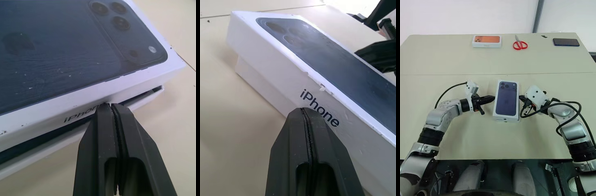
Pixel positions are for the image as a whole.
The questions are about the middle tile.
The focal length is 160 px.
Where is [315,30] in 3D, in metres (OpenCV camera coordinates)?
(0.019, -0.075, 0.180)

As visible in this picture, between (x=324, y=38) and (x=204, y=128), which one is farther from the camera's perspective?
(x=324, y=38)

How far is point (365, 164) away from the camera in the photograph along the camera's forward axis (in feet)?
0.301

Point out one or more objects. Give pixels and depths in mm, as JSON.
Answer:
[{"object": "white box", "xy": [252, 77], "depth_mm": 125}]

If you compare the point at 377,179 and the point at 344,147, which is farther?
the point at 377,179

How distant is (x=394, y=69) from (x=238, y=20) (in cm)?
15.9

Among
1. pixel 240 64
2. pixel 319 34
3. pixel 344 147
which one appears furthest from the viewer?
pixel 319 34

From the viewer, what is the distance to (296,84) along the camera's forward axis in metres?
0.095

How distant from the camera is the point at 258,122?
0.382 feet

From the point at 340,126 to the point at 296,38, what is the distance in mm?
78

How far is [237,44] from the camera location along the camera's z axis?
11.5 centimetres

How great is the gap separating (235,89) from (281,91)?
4.6 cm

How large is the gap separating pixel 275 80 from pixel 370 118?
5.9 cm

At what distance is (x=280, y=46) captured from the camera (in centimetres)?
9.9

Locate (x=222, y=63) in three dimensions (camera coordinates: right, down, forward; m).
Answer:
(-0.067, -0.031, 0.140)

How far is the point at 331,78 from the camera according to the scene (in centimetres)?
9.9

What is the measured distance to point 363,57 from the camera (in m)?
0.182

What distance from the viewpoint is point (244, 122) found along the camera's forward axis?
0.111 metres
